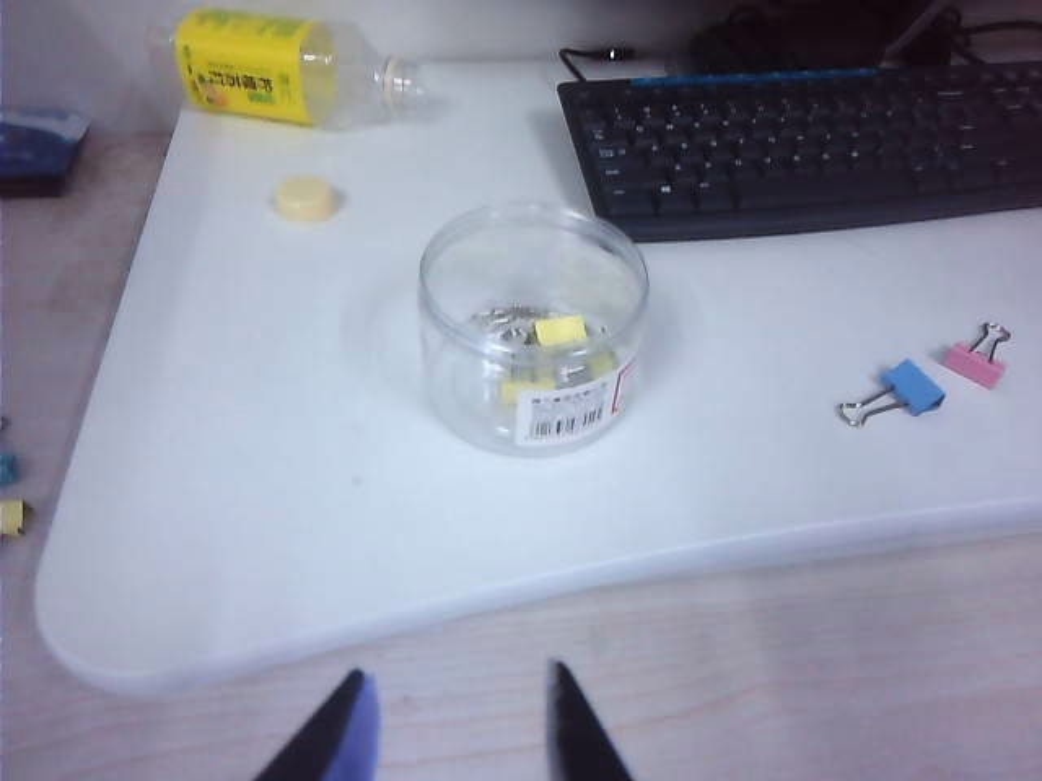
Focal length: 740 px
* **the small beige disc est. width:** 3.2 cm.
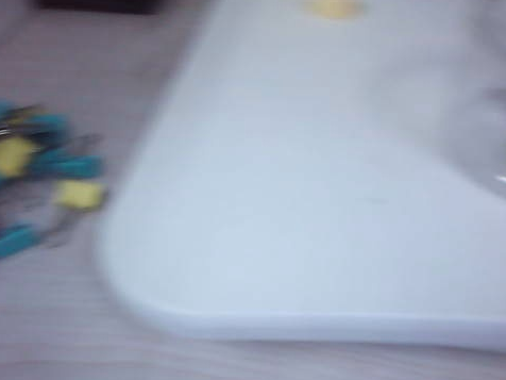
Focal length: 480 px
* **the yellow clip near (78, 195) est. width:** 1.9 cm.
